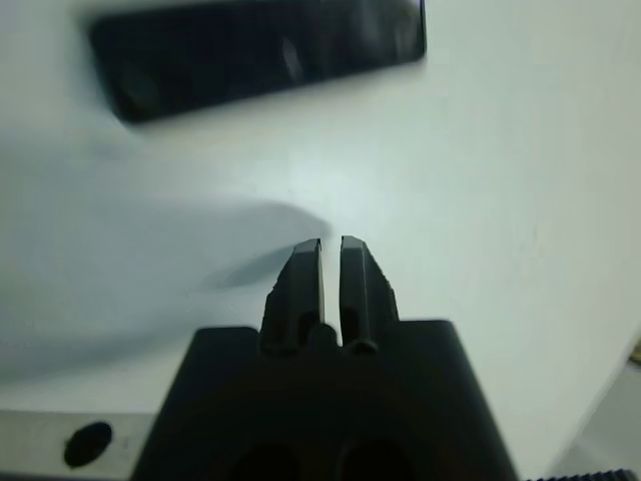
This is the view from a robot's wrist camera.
**How far away from the viewer does point (540, 459) sit? A rough figure will do.**
Approximately 42 centimetres.

**Measured from the camera, is point (46, 129) farther than point (417, 238)?**
No.

**Is point (621, 275) or point (456, 72) the nearer one?**
Point (456, 72).

**Could you tell me how far apart point (417, 238) and point (424, 404) really are? A rough figure will do.**
Approximately 11 centimetres.

**Point (621, 275) to point (540, 459), how far? A rough figure will do.**
Approximately 31 centimetres.

**Find the real distance, not the image one, between point (602, 185) and point (456, 72). A rough figure will do.**
Approximately 16 centimetres.

